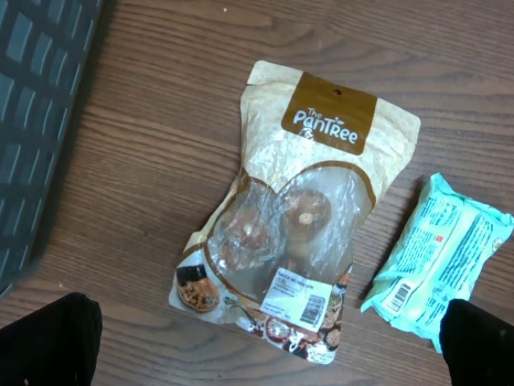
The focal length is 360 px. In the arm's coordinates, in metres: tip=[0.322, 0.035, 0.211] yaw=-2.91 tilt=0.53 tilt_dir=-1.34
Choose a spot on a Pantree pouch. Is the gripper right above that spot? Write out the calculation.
Pantree pouch: pixel (328, 138)
Spot straight below the gripper: (266, 249)
Offset right in the image: about 0.047 m
Offset up in the image: about 0.087 m
Image right, in the arm's axes = (cos(yaw), sin(yaw)) = (cos(-2.91), sin(-2.91)) = (-0.973, -0.230)
Image up, in the arm's axes = (-sin(yaw), cos(yaw)) = (0.230, -0.973)
Move = offset right * image right + offset up * image up = 0.047 * (-0.973, -0.230) + 0.087 * (0.230, -0.973) = (-0.026, -0.095) m
Goal = tip + move = (0.322, 0.035) + (-0.026, -0.095) = (0.296, -0.060) m
Distance to move = sqrt((-0.026)^2 + (-0.095)^2) = 0.098 m
Lined up (within 0.02 m)? 0.098 >= 0.02, so no
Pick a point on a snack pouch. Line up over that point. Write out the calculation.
Snack pouch: pixel (458, 229)
Spot straight below the gripper: (266, 249)
Offset right in the image: about 0.152 m
Offset up in the image: about 0.016 m
Image right, in the arm's axes = (cos(yaw), sin(yaw)) = (cos(-2.91), sin(-2.91)) = (-0.973, -0.230)
Image up, in the arm's axes = (-sin(yaw), cos(yaw)) = (0.230, -0.973)
Move = offset right * image right + offset up * image up = 0.152 * (-0.973, -0.230) + 0.016 * (0.230, -0.973) = (-0.144, -0.051) m
Goal = tip + move = (0.322, 0.035) + (-0.144, -0.051) = (0.178, -0.016) m
Distance to move = sqrt((-0.144)^2 + (-0.051)^2) = 0.153 m
Lined up already (within 0.02 m)? 0.153 >= 0.02, so no
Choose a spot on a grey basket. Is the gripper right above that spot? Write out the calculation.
Grey basket: pixel (4, 39)
Spot straight below the gripper: (266, 249)
Offset right in the image: about -0.141 m
Offset up in the image: about 0.120 m
Image right, in the arm's axes = (cos(yaw), sin(yaw)) = (cos(-2.91), sin(-2.91)) = (-0.973, -0.230)
Image up, in the arm's axes = (-sin(yaw), cos(yaw)) = (0.230, -0.973)
Move = offset right * image right + offset up * image up = -0.141 * (-0.973, -0.230) + 0.120 * (0.230, -0.973) = (0.165, -0.084) m
Goal = tip + move = (0.322, 0.035) + (0.165, -0.084) = (0.487, -0.049) m
Distance to move = sqrt(0.165^2 + (-0.084)^2) = 0.185 m
Lined up (within 0.02 m)? 0.185 >= 0.02, so no
